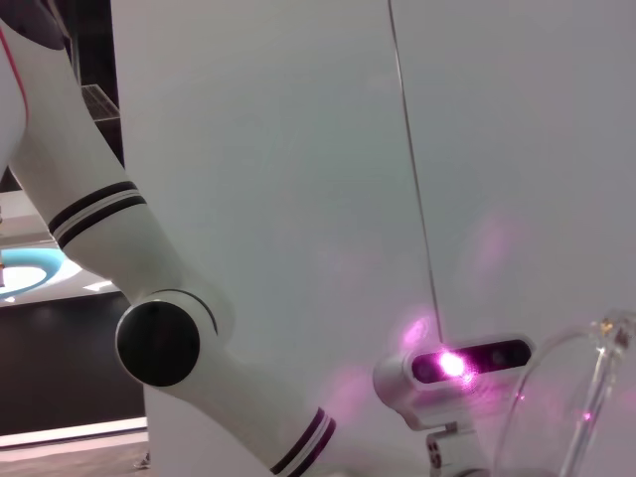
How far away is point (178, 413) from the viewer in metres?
0.78

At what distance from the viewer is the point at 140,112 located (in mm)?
839

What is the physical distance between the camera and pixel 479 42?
82.7 centimetres

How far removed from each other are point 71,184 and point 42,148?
0.03m

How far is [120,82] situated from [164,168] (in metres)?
0.14

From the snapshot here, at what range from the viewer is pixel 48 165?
40.6cm

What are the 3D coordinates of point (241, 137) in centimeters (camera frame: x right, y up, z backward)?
(-11.4, 14.1, -82.7)

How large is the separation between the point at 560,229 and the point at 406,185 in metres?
0.21

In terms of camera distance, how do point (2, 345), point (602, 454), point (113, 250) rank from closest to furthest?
point (113, 250) → point (602, 454) → point (2, 345)

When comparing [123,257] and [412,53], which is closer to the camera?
[123,257]

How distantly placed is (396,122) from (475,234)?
0.18 m

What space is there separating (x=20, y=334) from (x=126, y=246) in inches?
180.15

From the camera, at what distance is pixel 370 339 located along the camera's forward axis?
78.1 cm

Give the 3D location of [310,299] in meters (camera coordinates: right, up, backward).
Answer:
(-0.019, -0.079, -0.792)

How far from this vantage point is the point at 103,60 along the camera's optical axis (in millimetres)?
3852

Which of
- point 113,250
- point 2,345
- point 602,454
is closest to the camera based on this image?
point 113,250

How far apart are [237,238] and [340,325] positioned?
0.18 metres

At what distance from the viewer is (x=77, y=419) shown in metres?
4.33

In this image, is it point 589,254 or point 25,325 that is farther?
point 25,325

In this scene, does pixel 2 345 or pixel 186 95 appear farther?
pixel 2 345

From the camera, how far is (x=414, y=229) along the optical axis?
797 mm

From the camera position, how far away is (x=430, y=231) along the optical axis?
0.80m

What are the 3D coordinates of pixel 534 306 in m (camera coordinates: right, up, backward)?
(0.269, -0.086, -0.776)
